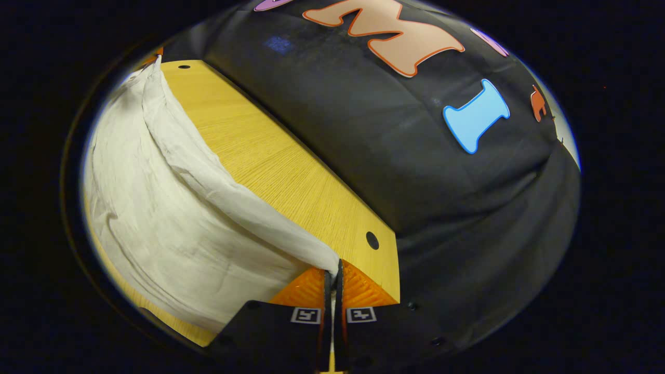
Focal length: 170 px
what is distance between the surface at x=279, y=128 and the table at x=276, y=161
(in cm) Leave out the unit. 16.1
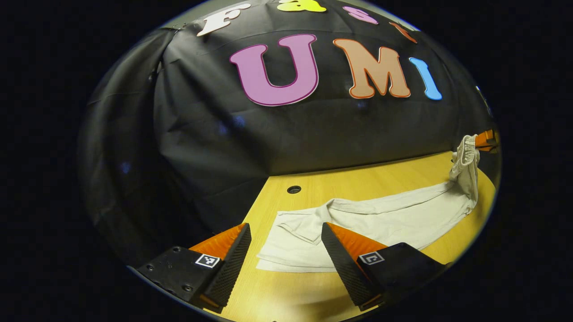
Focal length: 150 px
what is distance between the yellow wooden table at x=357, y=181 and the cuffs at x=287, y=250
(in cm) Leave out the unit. 37.2
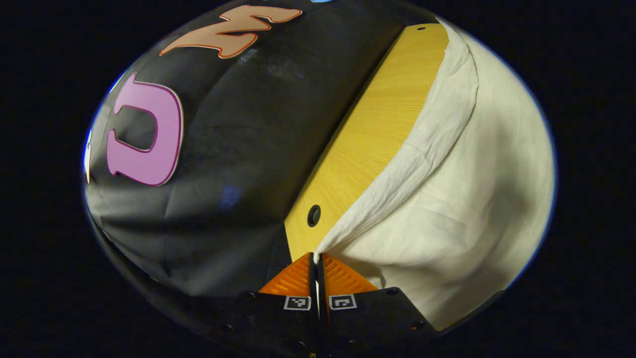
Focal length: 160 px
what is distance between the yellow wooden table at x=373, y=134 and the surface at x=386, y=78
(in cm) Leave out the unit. 20.4
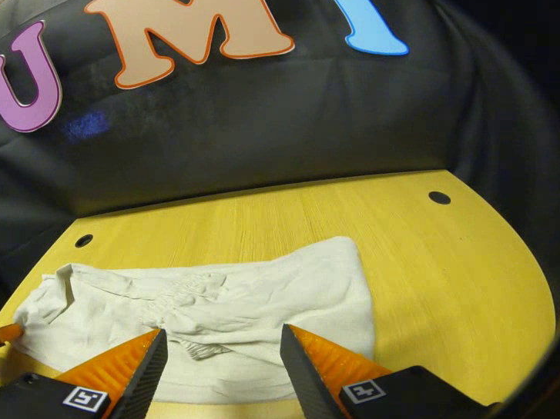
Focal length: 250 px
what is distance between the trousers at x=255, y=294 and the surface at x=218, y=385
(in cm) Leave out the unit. 12.6
